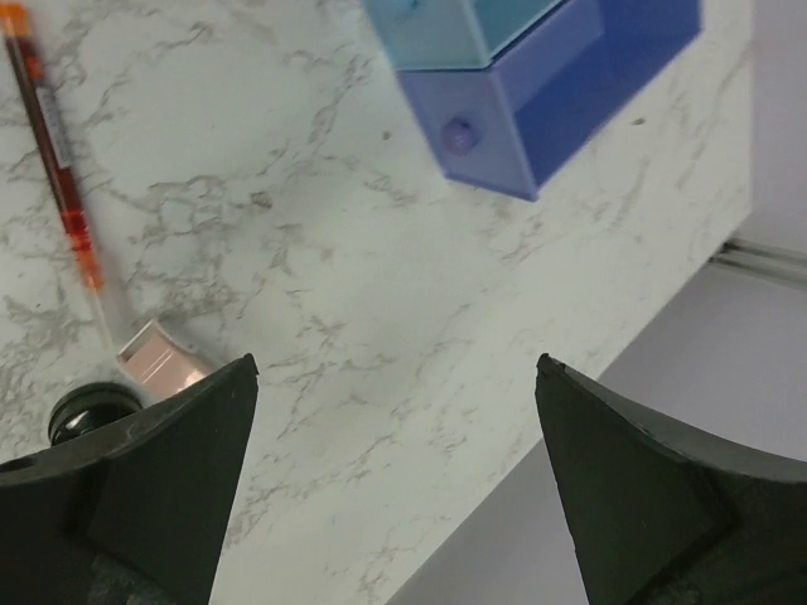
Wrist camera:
Operator: What's the depth of the purple-blue bin located at (x=502, y=125) in this frame (centimeters)? Reply in plain English.
Robot: The range from the camera to the purple-blue bin located at (x=502, y=125) is 23.8 cm.
Operator: Must the end effector translate rightward to align with the purple-blue bin located at (x=502, y=125)? Write 1 for yes and 0 for no.
Robot: 1
